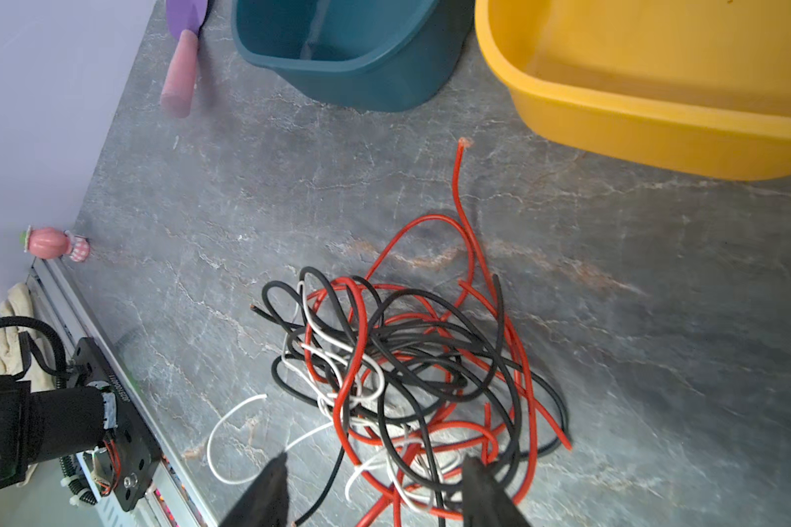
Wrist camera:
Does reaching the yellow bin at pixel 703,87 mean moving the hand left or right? Right.
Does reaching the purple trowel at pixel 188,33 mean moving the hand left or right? Left.
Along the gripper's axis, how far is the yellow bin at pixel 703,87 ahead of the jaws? 11.6 cm.
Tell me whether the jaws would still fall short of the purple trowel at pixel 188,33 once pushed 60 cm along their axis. No.
